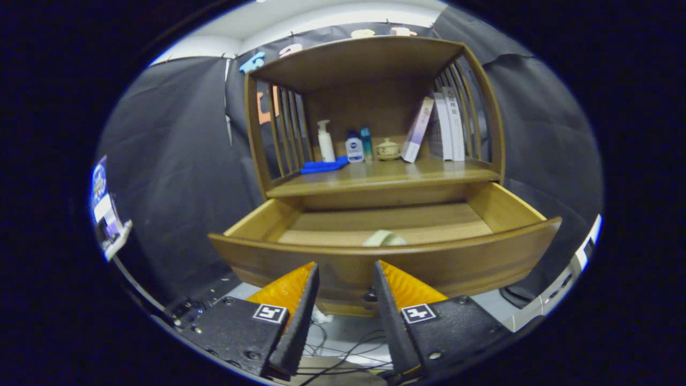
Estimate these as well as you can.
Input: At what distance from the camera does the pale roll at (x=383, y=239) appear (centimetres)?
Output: 26.6 cm
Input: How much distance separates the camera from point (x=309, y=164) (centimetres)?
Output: 58.1 cm
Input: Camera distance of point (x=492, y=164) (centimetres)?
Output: 28.2 cm
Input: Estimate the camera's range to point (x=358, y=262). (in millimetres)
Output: 147 mm
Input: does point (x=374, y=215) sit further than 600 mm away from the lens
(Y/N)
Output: N
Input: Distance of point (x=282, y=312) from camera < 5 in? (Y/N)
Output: Y
